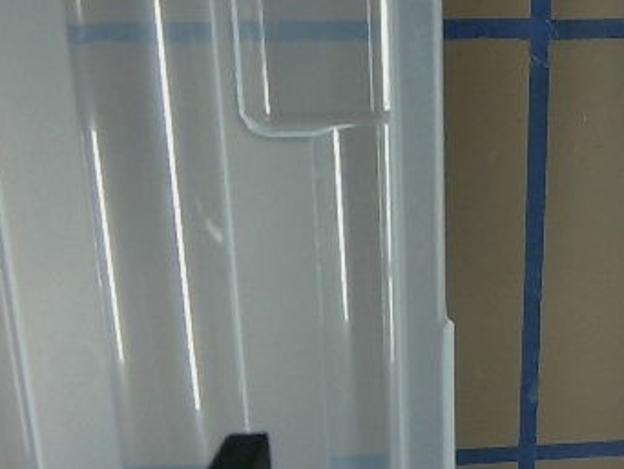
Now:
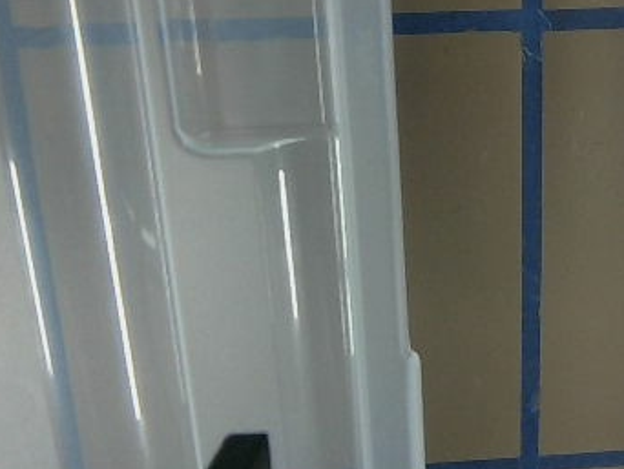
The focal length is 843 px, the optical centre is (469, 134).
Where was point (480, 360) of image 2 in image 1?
[483, 352]
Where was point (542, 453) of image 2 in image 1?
[540, 442]
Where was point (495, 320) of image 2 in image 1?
[498, 313]
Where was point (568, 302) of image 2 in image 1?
[567, 297]
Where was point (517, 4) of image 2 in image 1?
[526, 13]
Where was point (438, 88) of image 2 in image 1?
[450, 91]
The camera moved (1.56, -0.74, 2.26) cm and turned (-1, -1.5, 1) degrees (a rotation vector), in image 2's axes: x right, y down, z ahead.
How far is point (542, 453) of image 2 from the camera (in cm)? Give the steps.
Match in image 1: (540, 442)
Lens distortion: small
With the camera's turn undone = (540, 442) rotated by (1, 1.5, -1) degrees = (567, 425)
Parallax in y = 425 - 453 = -28 px
Pixels from centre = 425 - 134 = 291 px
Depth = (focal length * move down - pixels from centre * move ahead) / parallax = (843 * (-0.74) - 291 * 2.26) / (-28) = (-623.82 - 657.66) / (-28) = -1281.48 / (-28) = 45.8 cm
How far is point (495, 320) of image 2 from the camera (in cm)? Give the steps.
Match in image 1: (498, 313)
Lens distortion: small
With the camera's turn undone = (498, 313) rotated by (1, 1.5, -1) degrees = (523, 297)
Parallax in x = 523 - 495 = 28 px
Pixels from centre = 523 - 469 = 54 px
Depth = (focal length * move right - pixels from centre * move ahead) / parallax = (843 * 1.56 - 54 * 2.26) / 28 = (1315.08 - 122.04) / 28 = 1193.04 / 28 = 42.6 cm
